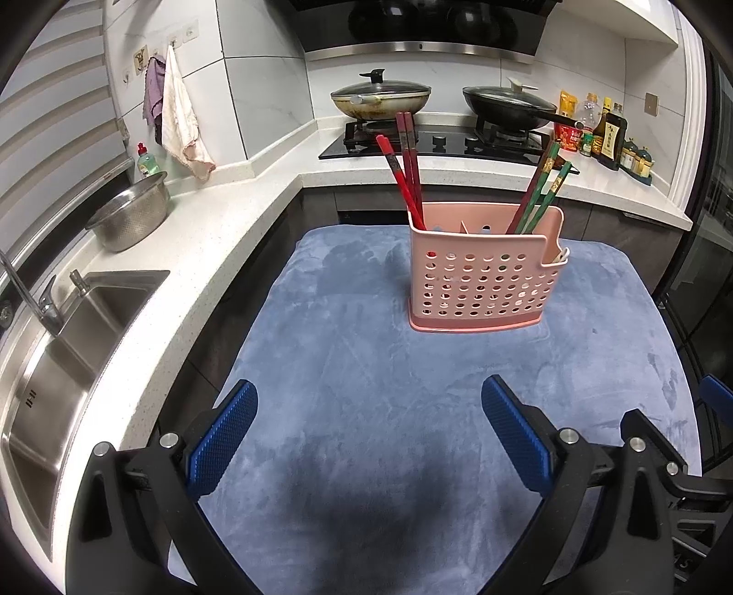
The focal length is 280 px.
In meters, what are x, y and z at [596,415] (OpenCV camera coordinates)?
(0.272, 0.140, 0.229)

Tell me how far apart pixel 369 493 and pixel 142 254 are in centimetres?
62.7

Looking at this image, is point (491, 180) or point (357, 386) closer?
point (357, 386)

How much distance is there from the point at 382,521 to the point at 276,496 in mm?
107

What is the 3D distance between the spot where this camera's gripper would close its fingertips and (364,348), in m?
0.21

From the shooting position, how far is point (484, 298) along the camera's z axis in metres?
0.30

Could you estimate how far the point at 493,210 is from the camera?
28.4 centimetres

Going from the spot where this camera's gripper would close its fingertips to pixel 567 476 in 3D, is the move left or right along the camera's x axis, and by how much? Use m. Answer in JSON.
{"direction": "right", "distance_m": 0.048}

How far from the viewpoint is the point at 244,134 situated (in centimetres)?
60.2

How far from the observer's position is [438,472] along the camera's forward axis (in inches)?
9.00

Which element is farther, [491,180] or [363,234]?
[491,180]

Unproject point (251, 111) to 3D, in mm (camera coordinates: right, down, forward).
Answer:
(-319, -510, 604)

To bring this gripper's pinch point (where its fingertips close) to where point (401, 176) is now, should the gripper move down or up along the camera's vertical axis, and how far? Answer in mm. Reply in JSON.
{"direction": "up", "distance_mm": 152}

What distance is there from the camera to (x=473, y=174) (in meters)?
0.58

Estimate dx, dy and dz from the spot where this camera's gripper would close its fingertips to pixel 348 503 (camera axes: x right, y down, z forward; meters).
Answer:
(-0.018, 0.161, 0.085)

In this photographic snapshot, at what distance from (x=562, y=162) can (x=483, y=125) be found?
0.32m

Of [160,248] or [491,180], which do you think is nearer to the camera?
[160,248]

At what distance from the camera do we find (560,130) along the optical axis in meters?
0.75

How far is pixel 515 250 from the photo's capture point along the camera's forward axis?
0.809 ft

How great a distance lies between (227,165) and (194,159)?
9.8 centimetres

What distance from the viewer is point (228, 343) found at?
439 mm

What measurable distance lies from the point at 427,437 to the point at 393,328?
147mm

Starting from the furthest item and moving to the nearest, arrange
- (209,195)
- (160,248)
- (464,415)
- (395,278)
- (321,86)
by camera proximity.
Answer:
(321,86) → (209,195) → (160,248) → (395,278) → (464,415)

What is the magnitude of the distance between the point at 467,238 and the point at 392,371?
0.17m

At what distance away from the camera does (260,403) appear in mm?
298

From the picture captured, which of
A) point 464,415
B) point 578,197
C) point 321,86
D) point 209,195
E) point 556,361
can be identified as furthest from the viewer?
point 321,86

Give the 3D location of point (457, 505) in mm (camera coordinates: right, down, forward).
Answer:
(84, 195, 201)
